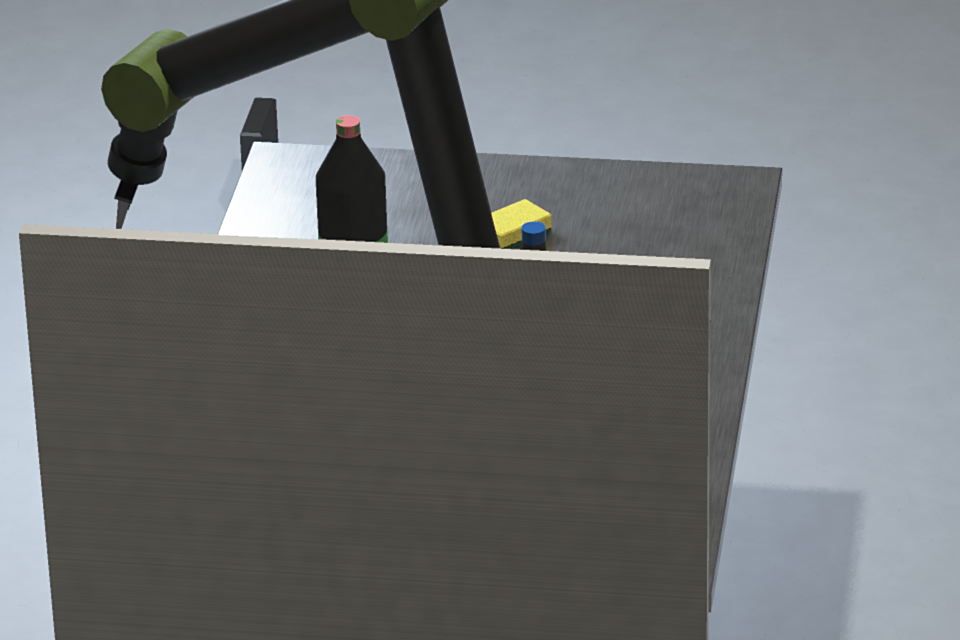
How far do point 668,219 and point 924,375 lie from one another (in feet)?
3.44

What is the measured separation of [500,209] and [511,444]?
3.393 ft

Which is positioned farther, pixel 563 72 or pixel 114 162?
pixel 563 72

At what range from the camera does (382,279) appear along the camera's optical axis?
15.336 feet

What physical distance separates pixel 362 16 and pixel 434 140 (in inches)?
6.92

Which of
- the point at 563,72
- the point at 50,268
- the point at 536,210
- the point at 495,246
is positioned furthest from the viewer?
the point at 563,72

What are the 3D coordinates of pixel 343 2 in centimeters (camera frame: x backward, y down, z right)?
(-509.4, -37.5, -16.1)

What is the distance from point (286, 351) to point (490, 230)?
1.735 ft

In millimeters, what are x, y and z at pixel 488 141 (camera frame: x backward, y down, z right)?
(-7386, -305, 15)

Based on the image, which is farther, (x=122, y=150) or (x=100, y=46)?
(x=100, y=46)

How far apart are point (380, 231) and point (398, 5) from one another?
1.553 ft

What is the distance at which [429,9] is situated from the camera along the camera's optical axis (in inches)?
199.21

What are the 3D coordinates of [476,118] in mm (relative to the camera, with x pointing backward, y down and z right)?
(-7458, -348, -6)

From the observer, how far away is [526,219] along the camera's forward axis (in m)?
5.73

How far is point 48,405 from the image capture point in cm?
482.1

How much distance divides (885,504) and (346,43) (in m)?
1.74

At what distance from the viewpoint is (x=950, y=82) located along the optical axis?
7.53 metres

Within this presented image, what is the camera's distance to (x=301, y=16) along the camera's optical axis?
513.3 centimetres

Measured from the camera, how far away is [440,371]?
4725 mm

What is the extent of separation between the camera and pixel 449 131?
5126 mm

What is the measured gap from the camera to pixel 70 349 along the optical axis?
4.78 meters

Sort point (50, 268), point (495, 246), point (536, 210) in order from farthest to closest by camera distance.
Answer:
point (536, 210)
point (495, 246)
point (50, 268)

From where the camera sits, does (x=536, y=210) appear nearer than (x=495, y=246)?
No
